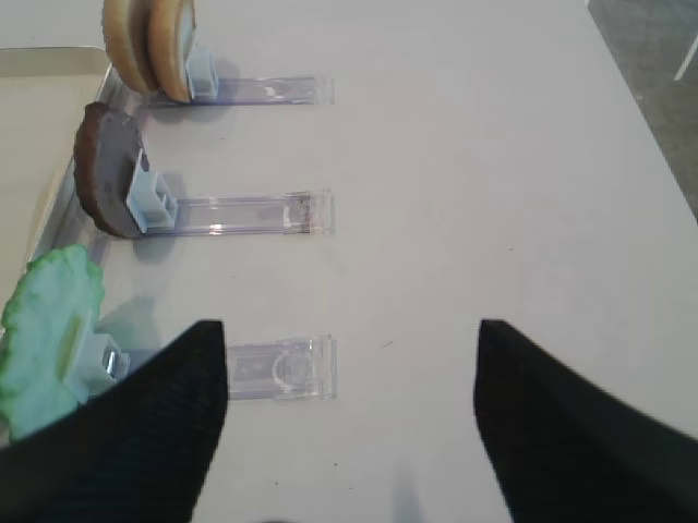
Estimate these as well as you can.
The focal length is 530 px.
[request] Must the end effector translate rightward to align with the lettuce leaf seen at 49,328? True or false?
[reply] false
[request] Would a 0.2 m advance of the TCP along its approach vector fall short of the lettuce leaf seen at 49,328? True or false?
[reply] false
